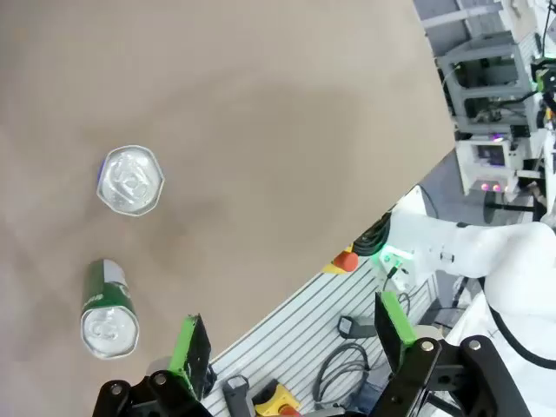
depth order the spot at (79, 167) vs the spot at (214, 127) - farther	the spot at (214, 127)
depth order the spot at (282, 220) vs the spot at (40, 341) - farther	the spot at (282, 220)
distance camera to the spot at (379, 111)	22.3 in
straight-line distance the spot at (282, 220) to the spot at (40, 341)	14.6 in
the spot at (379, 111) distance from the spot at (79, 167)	20.3 in
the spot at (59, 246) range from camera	11.4 in
